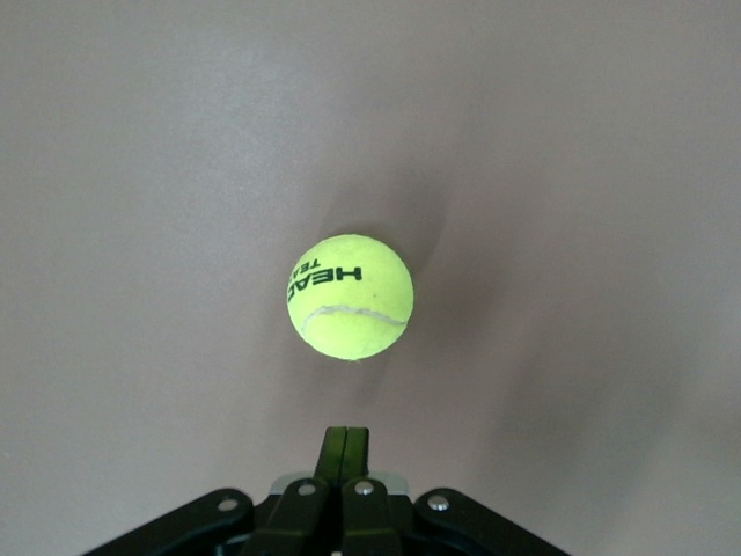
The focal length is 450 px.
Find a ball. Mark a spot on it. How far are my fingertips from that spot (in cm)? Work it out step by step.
Where the fingertips would meet: pixel (345, 452), depth ≈ 16.4 cm
Ball: pixel (351, 292), depth ≈ 21.4 cm
Ahead = object depth - fingertip depth = 21.4 - 16.4 = 5.0 cm
Right of the fingertips ≈ 0.0 cm
Down from the fingertips ≈ -5.8 cm
Distance = √(ahead² + right² + down²) = √(5.0² + 0.0² + (-5.8)²) = 7.7 cm
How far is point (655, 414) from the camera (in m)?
0.310
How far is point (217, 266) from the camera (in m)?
0.258
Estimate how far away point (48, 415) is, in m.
0.263
